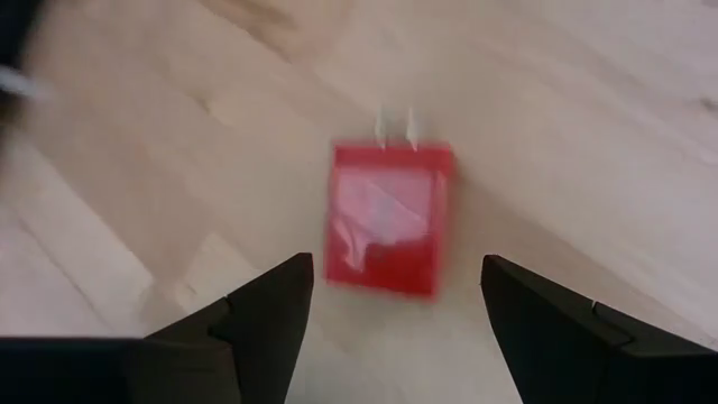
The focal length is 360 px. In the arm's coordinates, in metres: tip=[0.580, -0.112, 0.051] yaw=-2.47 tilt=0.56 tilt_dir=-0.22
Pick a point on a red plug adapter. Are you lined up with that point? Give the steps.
Red plug adapter: at (389, 217)
Where the gripper would land: (416, 262)
Offset right in the image: about -0.010 m
Offset up in the image: about 0.017 m
Image right, in the arm's axes = (cos(yaw), sin(yaw)) = (cos(-2.47), sin(-2.47)) = (-0.783, -0.622)
Image up, in the arm's axes = (-sin(yaw), cos(yaw)) = (0.622, -0.783)
Move = offset right * image right + offset up * image up = -0.010 * (-0.783, -0.622) + 0.017 * (0.622, -0.783) = (0.018, -0.007) m
Target = tip + move = (0.580, -0.112) + (0.018, -0.007) = (0.598, -0.119) m
Length of the move = sqrt(0.018^2 + (-0.007)^2) = 0.019 m
Lined up (within 0.02 m)? 0.019 < 0.02, so yes
